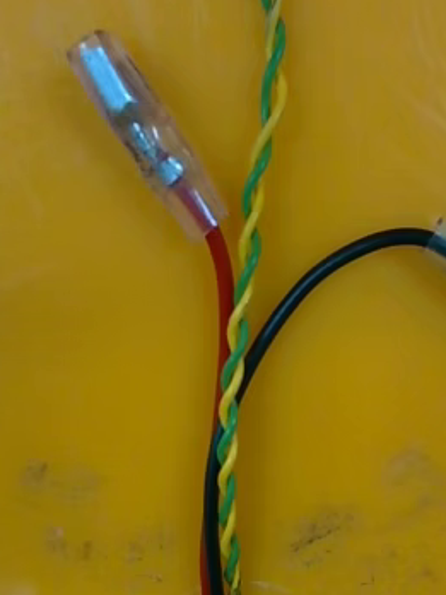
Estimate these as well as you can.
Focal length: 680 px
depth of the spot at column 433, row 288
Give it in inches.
About 3.2 inches.

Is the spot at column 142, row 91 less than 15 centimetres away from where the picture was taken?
Yes.

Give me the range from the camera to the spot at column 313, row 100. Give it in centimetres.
About 7.8 centimetres.

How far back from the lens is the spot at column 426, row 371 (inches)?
About 3.3 inches.

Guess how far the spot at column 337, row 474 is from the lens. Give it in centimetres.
About 8.7 centimetres.

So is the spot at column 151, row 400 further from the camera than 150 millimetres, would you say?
No.

